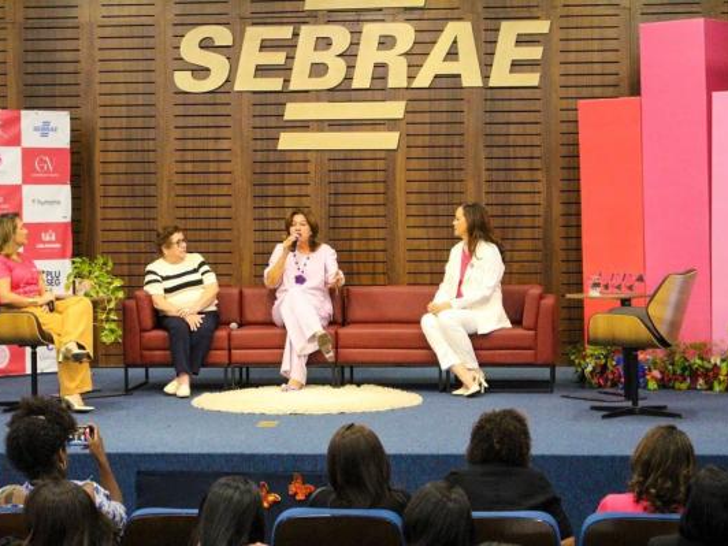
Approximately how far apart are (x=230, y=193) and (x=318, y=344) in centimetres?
200

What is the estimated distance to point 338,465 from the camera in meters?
3.56

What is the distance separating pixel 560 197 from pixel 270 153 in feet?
7.34

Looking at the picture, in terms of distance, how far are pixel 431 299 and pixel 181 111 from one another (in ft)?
8.28

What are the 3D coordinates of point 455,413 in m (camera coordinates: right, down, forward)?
(0.53, 0.82, 7.24)

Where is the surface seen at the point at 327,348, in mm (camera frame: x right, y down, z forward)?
(-236, 489, 8124)

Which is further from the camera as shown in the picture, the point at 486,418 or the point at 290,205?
the point at 290,205

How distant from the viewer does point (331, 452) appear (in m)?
3.57

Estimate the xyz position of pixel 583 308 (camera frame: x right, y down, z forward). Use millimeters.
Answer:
(1655, 268, 9431)

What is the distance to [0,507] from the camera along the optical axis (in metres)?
3.44

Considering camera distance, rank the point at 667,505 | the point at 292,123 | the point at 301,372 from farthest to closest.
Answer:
1. the point at 292,123
2. the point at 301,372
3. the point at 667,505

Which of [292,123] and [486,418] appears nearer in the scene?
[486,418]

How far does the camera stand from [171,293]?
27.6 feet

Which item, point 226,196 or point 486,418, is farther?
point 226,196

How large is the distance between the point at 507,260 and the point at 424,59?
5.40 ft

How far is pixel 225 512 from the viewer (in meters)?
2.95

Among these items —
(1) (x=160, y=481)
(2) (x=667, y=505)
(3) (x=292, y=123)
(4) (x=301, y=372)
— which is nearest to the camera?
(2) (x=667, y=505)

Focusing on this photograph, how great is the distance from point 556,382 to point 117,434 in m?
3.45

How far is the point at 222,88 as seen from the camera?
378 inches

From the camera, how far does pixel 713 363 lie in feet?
26.6

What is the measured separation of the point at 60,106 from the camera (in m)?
9.71

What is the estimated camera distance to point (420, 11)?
9456mm

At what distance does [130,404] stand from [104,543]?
503cm
